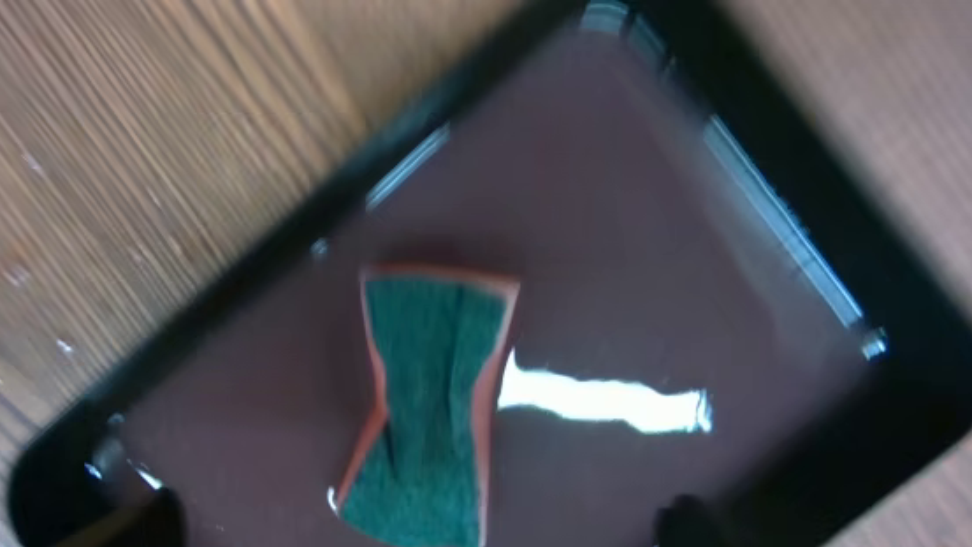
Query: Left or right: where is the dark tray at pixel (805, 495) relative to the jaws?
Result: Right
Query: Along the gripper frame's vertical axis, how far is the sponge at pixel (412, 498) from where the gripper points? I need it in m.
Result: 0.063 m down
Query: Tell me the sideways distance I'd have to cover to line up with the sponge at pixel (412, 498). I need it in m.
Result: 0.003 m left
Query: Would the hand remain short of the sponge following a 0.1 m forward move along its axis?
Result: No
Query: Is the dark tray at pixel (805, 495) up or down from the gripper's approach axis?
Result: Down
